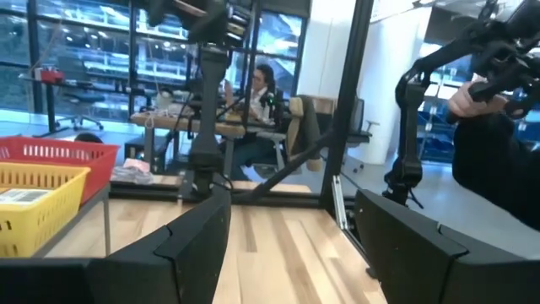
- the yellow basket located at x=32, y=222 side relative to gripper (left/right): Left
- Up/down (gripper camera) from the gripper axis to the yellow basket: Down
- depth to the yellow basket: 233 mm
